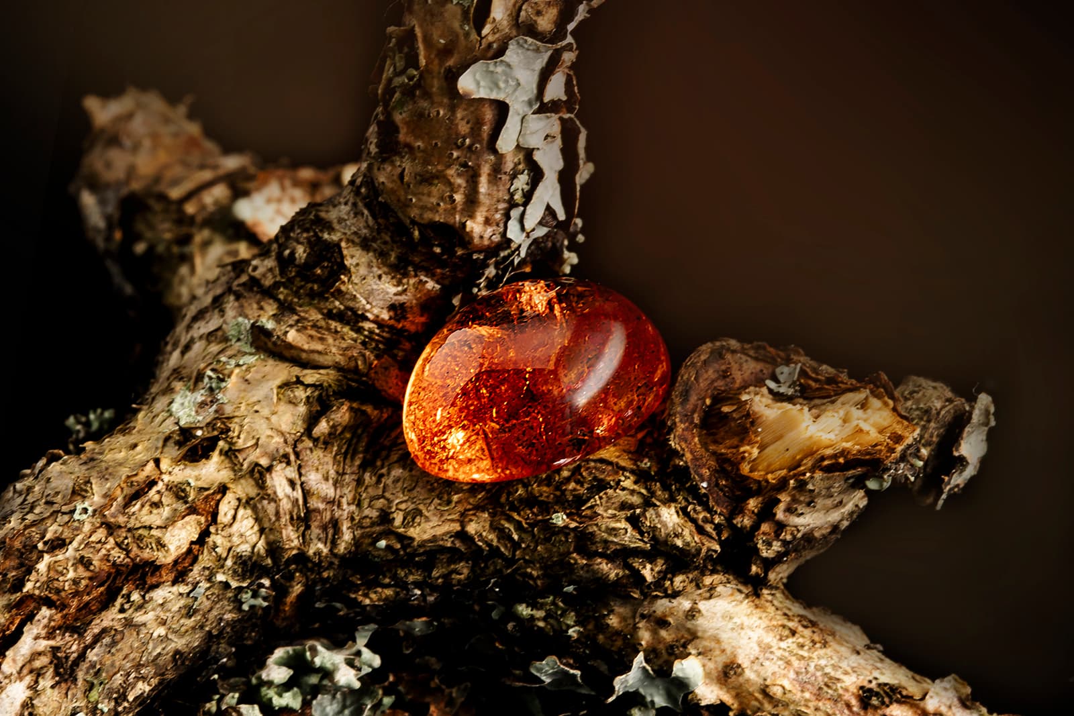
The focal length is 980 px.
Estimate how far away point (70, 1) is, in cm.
10.7
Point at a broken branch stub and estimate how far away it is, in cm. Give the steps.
Pixel: (810, 445)
Opposite edges: (671, 439), (981, 445)
Span in pixels = √((981 - 671)² + (445 - 439)²) = 310 px
True span ≈ 2.6 cm
Distance from the camera = focal length · true span / span in pixels = 980 · 2.6 / 310 = 8.2 cm
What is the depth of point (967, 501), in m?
0.09
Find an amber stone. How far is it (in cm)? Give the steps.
Pixel: (531, 381)
Opposite edges: (403, 429), (658, 334)
Span in pixels = √((658 - 403)² + (429 - 334)²) = 272 px
True span ≈ 2.2 cm
Distance from the camera = focal length · true span / span in pixels = 980 · 2.2 / 272 = 7.9 cm
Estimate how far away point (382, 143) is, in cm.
8.7
